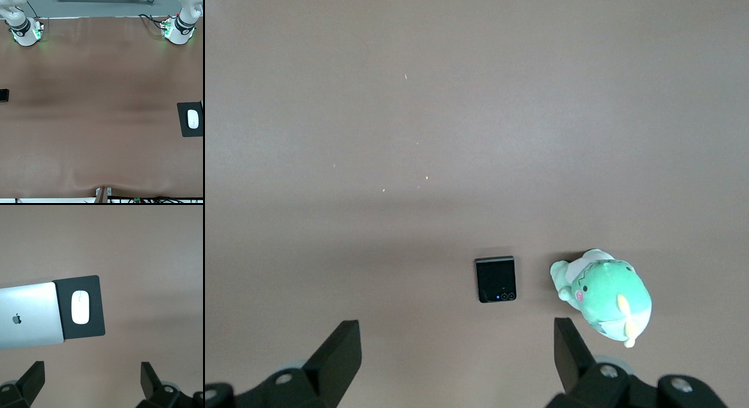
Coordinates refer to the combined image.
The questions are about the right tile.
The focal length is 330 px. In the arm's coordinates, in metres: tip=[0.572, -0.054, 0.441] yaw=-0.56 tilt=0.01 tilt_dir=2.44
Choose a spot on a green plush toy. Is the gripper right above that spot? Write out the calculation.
Green plush toy: at (603, 294)
Spot straight below the gripper: (474, 210)
Error right in the picture: about 0.177 m
Error up in the picture: about -0.094 m
Picture right, in the arm's axes = (cos(yaw), sin(yaw)) = (cos(-0.56), sin(-0.56)) = (0.847, -0.531)
Picture up, in the arm's axes = (-sin(yaw), cos(yaw)) = (0.531, 0.847)
Move = error right * picture right + error up * picture up = 0.177 * (0.847, -0.531) + (-0.094) * (0.531, 0.847) = (0.100, -0.174) m
Target = tip + move = (0.572, -0.054) + (0.100, -0.174) = (0.672, -0.228) m
Distance to move = sqrt(0.100^2 + (-0.174)^2) = 0.201 m
Lined up (within 0.02 m)? 0.201 >= 0.02, so no
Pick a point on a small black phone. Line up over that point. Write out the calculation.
Small black phone: at (497, 279)
Spot straight below the gripper: (474, 210)
Error right in the picture: about 0.040 m
Error up in the picture: about -0.126 m
Picture right, in the arm's axes = (cos(yaw), sin(yaw)) = (cos(-0.56), sin(-0.56)) = (0.847, -0.531)
Picture up, in the arm's axes = (-sin(yaw), cos(yaw)) = (0.531, 0.847)
Move = error right * picture right + error up * picture up = 0.040 * (0.847, -0.531) + (-0.126) * (0.531, 0.847) = (-0.033, -0.128) m
Target = tip + move = (0.572, -0.054) + (-0.033, -0.128) = (0.539, -0.182) m
Distance to move = sqrt((-0.033)^2 + (-0.128)^2) = 0.132 m
Lined up to begin with (within 0.02 m)? 0.132 >= 0.02, so no
